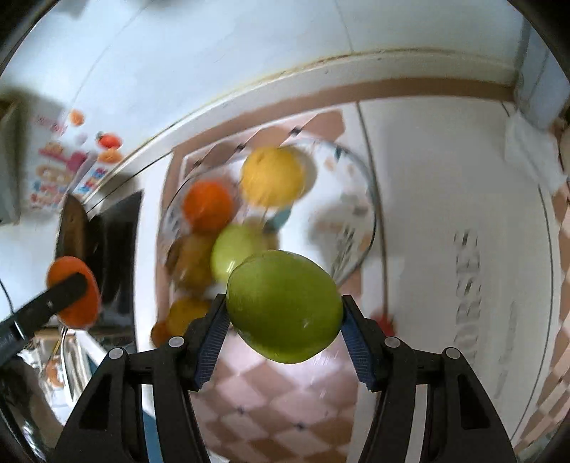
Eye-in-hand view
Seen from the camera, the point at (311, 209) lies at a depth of 22.1 cm.
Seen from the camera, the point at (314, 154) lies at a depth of 21.4 cm.
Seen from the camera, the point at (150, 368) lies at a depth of 6.2 cm.
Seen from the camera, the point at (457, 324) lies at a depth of 15.0 cm.
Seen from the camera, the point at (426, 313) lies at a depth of 16.6 cm.
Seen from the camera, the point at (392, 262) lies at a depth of 18.8 cm.
